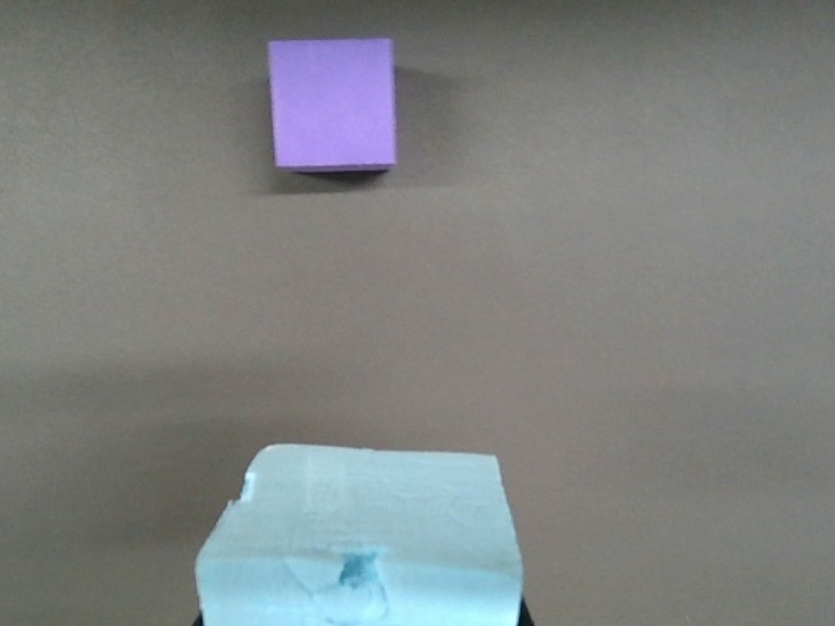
Quick check: width of the purple block at pixel x=333, y=87 in mm?

62 mm.

Which of these is closer to the viewer: the purple block at pixel x=333, y=87 or the light blue block at pixel x=358, y=573?

The light blue block.

